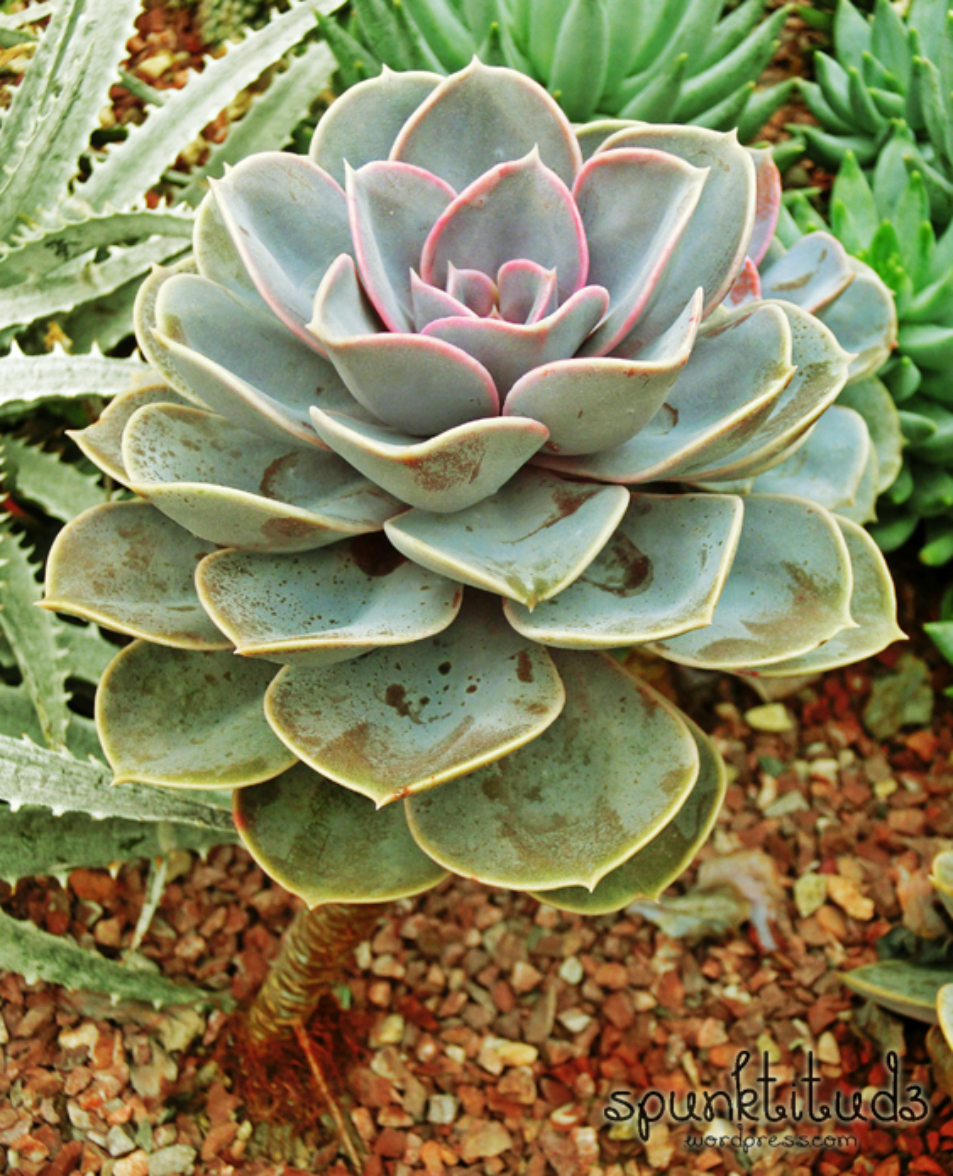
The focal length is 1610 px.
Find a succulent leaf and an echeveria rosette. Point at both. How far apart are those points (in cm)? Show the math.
Succulent leaf: at (418, 708), depth ≈ 37.6 cm
Echeveria rosette: at (461, 496), depth ≈ 36.5 cm
Offset across the image ≈ 5.0 cm
Depth offset = 37.6 − 36.5 = 1.1 cm
Straight-line distance = √(offset across the image² + depth offset²) = √(5.0² + 1.1²) = 5.1 cm
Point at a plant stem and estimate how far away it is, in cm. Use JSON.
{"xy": [308, 965], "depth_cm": 45.5}
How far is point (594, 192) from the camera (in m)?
0.39
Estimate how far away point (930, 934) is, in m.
0.56
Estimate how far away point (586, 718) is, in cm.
39.3
